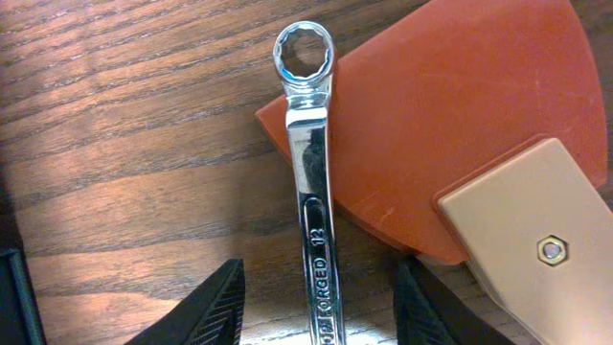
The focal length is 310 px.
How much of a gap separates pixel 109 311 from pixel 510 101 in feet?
0.49

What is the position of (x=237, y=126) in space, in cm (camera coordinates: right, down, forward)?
(-2.3, -1.5, 10.6)

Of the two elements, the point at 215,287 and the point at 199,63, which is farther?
the point at 199,63

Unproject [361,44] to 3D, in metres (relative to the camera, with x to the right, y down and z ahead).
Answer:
(0.019, -0.041, 0.101)

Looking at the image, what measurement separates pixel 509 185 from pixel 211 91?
9.5cm

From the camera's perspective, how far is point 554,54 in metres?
0.09

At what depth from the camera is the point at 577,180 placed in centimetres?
7.9

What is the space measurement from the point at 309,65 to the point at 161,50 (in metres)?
0.05

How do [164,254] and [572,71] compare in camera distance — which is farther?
[164,254]

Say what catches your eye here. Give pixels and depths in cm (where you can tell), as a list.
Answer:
- beige handle (512, 216): 8.0 cm
- chrome ring wrench (311, 172)

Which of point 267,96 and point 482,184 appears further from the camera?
point 267,96

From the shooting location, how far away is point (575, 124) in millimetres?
85

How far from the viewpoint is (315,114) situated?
8.9 cm

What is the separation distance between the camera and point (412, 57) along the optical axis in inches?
3.62

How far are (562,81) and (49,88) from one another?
0.553 feet

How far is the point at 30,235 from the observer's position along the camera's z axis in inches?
4.50

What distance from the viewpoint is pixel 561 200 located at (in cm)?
7.9

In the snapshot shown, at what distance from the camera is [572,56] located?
0.283 ft
